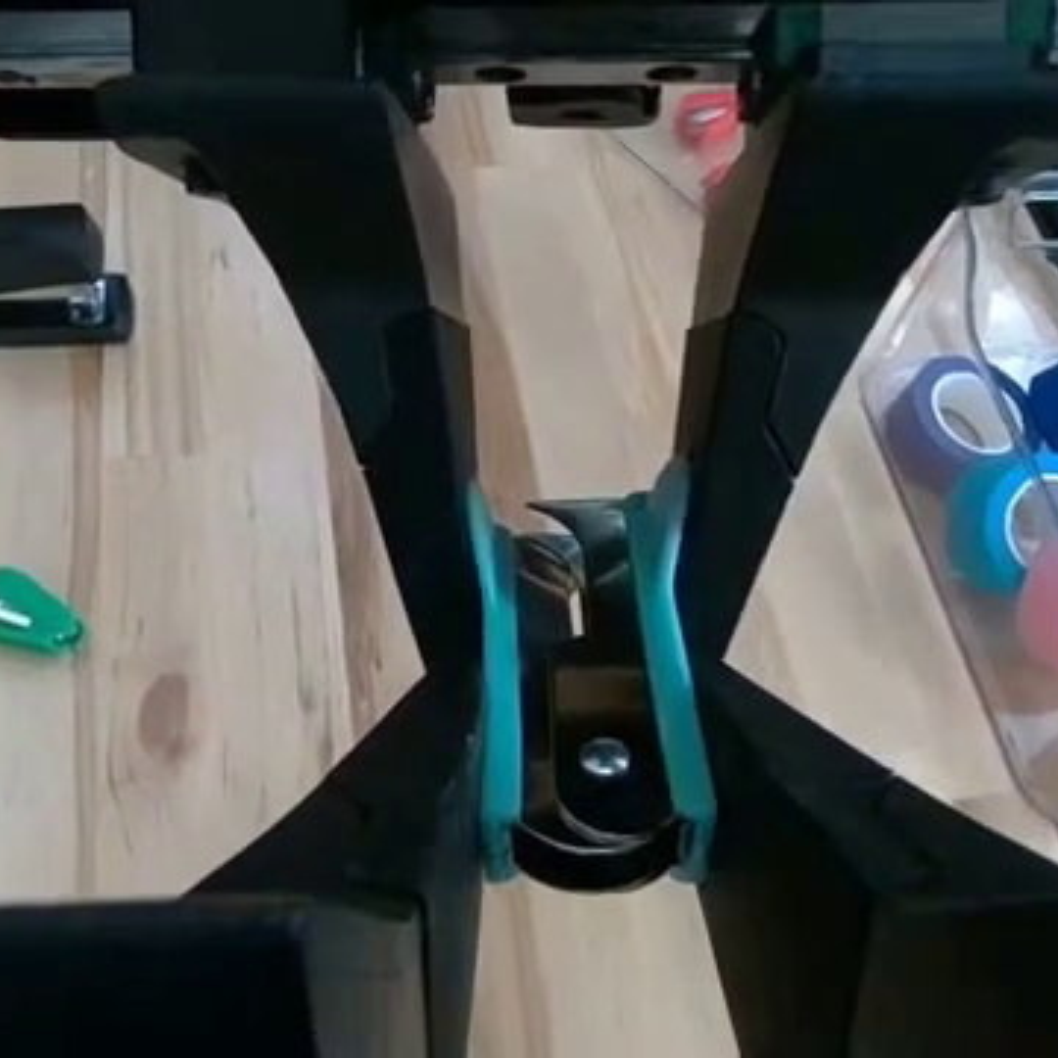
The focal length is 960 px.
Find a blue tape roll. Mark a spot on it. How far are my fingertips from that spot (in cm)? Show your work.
Where the fingertips would meet: pixel (589, 694), depth ≈ 10.9 cm
Blue tape roll: pixel (1000, 518), depth ≈ 39.0 cm
Ahead = object depth − fingertip depth = 39.0 − 10.9 = 28.1 cm
Right of the fingertips ≈ 19.5 cm
Down from the fingertips ≈ -2.3 cm
Total distance = √(ahead² + right² + down²) = √(28.1² + 19.5² + (-2.3)²) = 34.3 cm
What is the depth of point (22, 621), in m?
0.33
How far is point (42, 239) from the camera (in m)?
0.37
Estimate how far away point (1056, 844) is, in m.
0.37
